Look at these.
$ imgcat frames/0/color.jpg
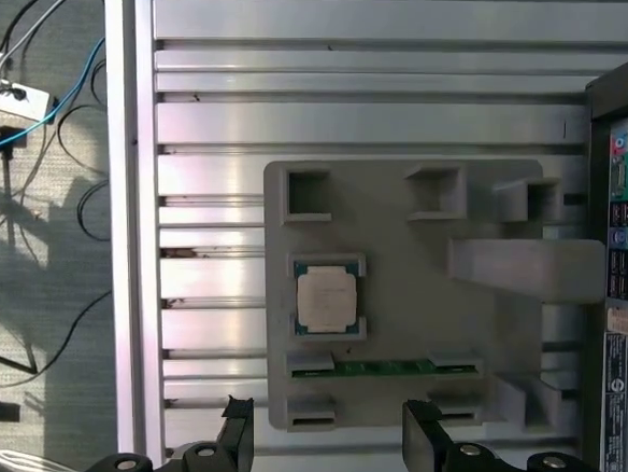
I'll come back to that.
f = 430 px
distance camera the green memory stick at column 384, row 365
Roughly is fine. roughly 325 mm
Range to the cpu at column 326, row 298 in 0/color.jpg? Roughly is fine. roughly 311 mm
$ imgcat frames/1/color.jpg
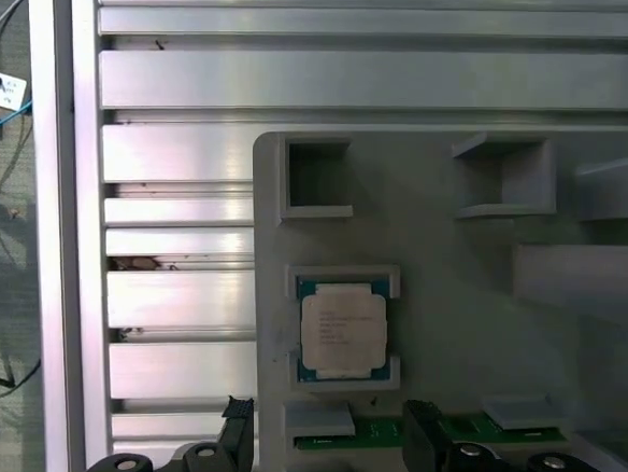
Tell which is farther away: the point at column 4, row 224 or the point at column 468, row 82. the point at column 4, row 224
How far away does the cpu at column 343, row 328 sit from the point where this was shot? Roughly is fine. roughly 214 mm
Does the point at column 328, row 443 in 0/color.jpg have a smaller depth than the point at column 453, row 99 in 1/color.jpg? no
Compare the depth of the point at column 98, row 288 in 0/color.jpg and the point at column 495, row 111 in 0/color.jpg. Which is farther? the point at column 98, row 288 in 0/color.jpg
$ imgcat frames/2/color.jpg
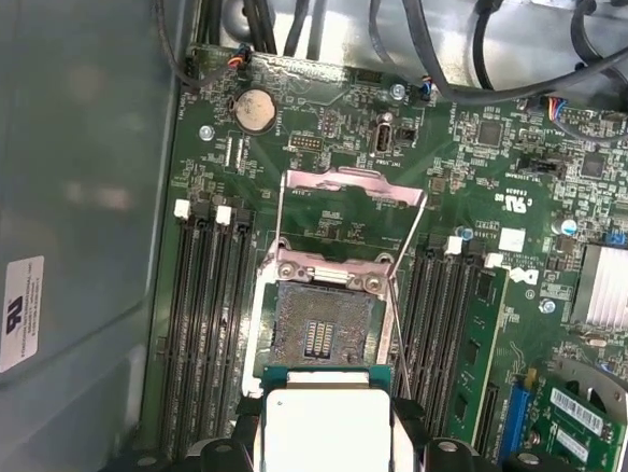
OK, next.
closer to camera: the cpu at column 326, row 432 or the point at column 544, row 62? the cpu at column 326, row 432
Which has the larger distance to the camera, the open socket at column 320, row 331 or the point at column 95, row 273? the open socket at column 320, row 331
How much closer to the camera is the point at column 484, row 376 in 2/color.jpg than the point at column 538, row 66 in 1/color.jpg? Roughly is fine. 35 mm
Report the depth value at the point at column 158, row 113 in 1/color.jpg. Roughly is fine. roughly 231 mm
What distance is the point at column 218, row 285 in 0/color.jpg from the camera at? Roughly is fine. roughly 327 mm
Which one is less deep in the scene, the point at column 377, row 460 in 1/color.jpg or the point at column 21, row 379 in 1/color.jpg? the point at column 377, row 460 in 1/color.jpg
